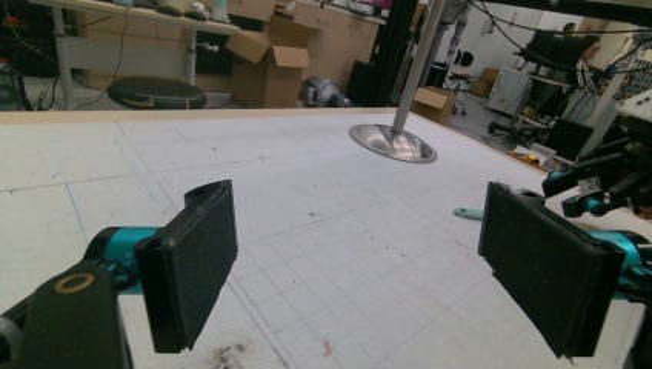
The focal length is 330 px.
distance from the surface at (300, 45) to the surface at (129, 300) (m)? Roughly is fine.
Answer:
2.5m.
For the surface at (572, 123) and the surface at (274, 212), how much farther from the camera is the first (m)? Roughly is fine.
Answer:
2.7m.
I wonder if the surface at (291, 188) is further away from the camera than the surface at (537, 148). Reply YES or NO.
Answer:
NO.
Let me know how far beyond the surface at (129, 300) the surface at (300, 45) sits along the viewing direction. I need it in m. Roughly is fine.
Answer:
2.2m.
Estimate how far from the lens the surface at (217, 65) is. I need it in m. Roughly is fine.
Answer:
2.5m.
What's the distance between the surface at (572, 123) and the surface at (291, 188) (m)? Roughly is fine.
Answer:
3.5m.
